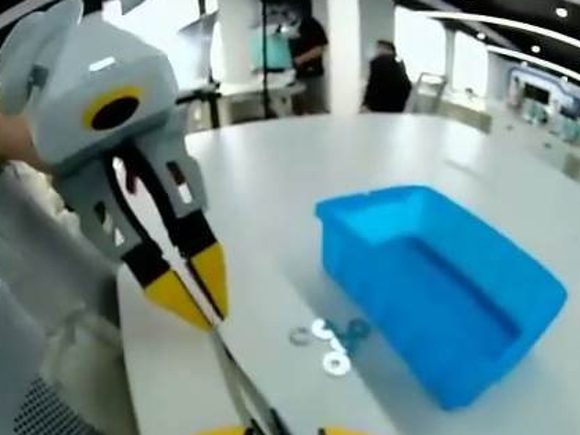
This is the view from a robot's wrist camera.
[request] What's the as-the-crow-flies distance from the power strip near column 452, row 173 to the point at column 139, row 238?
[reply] I can't find the power strip in this picture.
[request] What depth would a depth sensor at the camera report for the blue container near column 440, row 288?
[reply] About 20.8 centimeters
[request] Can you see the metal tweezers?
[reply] Yes
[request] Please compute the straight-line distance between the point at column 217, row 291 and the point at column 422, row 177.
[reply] About 37.1 centimeters
